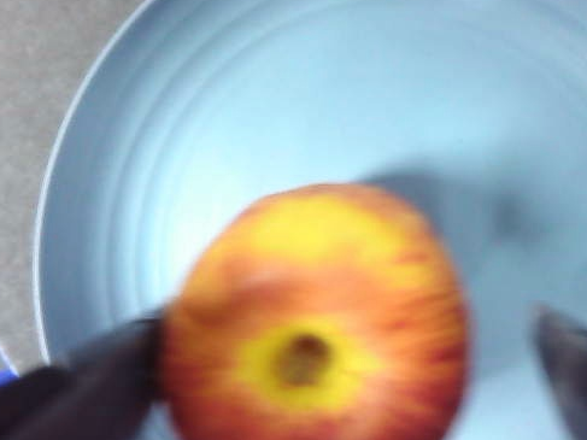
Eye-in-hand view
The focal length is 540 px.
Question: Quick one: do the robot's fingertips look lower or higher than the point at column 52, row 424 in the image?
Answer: higher

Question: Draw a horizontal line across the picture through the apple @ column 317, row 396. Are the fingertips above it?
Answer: yes

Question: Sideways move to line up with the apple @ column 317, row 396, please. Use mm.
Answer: left: 7 mm

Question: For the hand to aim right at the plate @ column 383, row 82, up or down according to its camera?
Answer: up

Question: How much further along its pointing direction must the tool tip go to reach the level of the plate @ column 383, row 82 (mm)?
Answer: ~50 mm

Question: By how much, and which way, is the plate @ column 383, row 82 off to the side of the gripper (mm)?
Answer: right: 8 mm

